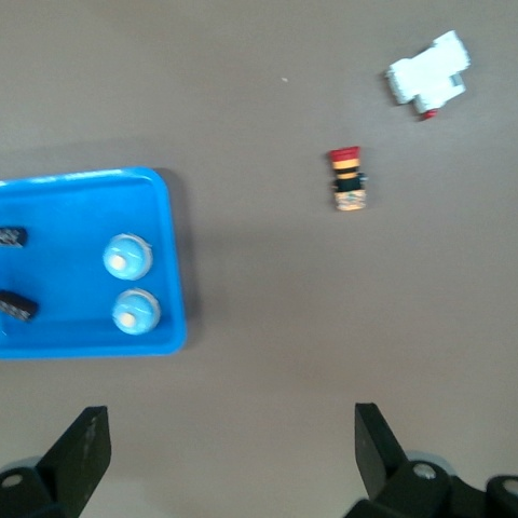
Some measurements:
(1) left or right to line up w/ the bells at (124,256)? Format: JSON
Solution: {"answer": "left"}
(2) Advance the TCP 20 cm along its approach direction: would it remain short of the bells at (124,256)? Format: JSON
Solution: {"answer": true}
